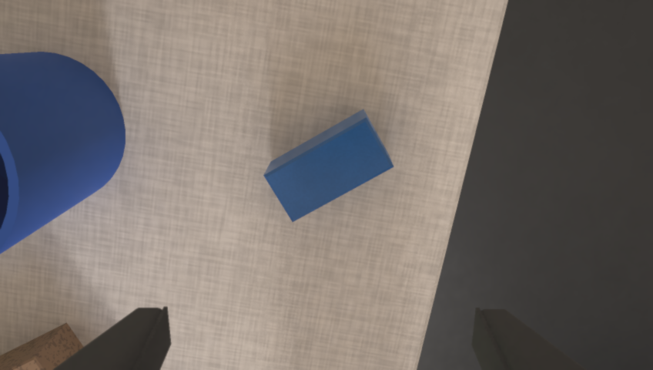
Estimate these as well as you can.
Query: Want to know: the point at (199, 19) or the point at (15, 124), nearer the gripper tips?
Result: The point at (15, 124).
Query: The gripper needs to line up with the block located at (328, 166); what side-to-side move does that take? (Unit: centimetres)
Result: Right: 0.2 centimeters.
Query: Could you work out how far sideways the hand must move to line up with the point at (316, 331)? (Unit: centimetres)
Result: Left: 0.3 centimeters.
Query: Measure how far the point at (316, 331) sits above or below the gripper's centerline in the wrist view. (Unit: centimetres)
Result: Down: 8.9 centimeters.
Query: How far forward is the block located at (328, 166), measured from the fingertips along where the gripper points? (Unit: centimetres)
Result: 10.9 centimeters.
